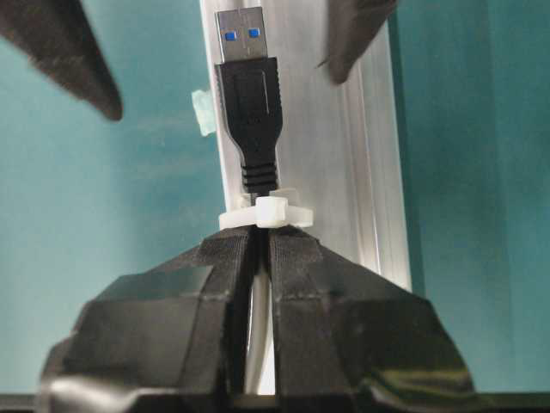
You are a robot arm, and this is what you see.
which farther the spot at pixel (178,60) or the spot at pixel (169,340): spot at pixel (178,60)
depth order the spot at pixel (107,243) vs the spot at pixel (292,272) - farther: spot at pixel (107,243)
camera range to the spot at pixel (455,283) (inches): 9
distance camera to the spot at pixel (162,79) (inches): 8
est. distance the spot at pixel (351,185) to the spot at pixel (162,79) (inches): 3
